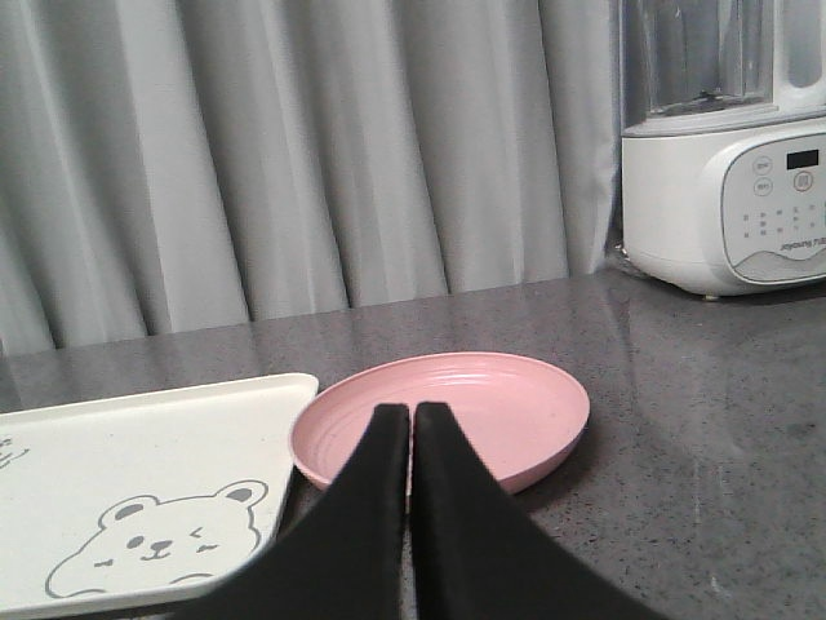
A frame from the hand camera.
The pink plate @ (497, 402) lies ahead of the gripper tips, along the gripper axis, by 30.4 centimeters.
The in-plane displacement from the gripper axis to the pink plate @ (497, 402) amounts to 6.5 centimeters to the right and 17.3 centimeters down.
